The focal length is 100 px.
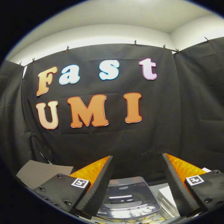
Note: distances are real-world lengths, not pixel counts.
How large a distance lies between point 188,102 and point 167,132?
0.455 m

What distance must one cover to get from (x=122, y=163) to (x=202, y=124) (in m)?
0.974

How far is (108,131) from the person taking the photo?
96.4 centimetres

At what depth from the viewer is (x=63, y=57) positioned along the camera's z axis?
897mm

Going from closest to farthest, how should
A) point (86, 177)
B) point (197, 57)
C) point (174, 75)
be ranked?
point (86, 177), point (197, 57), point (174, 75)

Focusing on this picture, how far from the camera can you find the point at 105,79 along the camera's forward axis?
93.0 cm

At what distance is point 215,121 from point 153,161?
2.835 ft

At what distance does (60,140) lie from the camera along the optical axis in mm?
976

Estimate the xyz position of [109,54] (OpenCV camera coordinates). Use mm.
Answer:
(-69, -683, 911)

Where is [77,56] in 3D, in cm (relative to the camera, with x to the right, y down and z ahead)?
(-42.2, -67.1, 90.2)

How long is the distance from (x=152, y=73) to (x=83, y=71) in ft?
2.332

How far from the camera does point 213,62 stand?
0.466 metres

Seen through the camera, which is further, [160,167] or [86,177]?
[160,167]

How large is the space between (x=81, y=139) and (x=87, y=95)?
48.4cm

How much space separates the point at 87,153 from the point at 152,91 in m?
1.003

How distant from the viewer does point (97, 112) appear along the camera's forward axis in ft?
3.115

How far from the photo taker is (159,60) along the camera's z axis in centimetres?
92.6

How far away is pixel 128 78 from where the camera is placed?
0.934m

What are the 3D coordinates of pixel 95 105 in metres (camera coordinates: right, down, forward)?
(-0.154, -0.068, 0.942)

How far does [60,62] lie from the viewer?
902 mm

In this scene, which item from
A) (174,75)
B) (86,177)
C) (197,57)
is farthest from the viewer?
(174,75)
